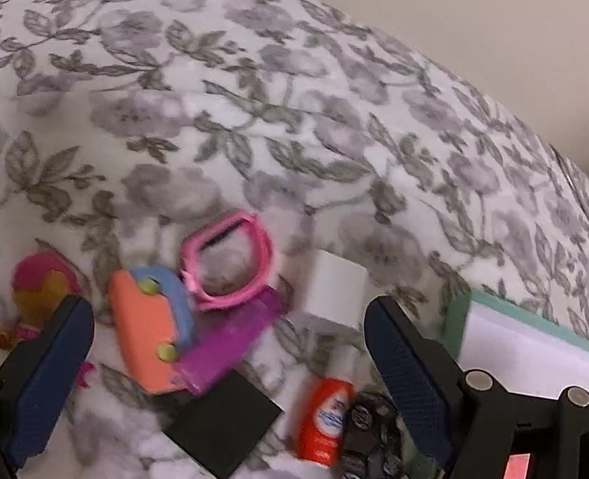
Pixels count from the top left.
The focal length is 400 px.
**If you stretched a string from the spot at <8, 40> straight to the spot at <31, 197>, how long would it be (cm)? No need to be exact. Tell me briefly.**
Roughly 19 cm in a straight line.

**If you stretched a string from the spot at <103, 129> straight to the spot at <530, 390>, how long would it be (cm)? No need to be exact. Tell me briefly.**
Roughly 41 cm in a straight line.

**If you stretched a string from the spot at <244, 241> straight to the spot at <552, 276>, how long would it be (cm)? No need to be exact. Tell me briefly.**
Roughly 32 cm in a straight line.

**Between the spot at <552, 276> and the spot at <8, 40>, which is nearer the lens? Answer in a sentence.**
The spot at <8, 40> is the nearer one.

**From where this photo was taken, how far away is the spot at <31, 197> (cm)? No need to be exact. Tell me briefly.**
Around 22 cm.

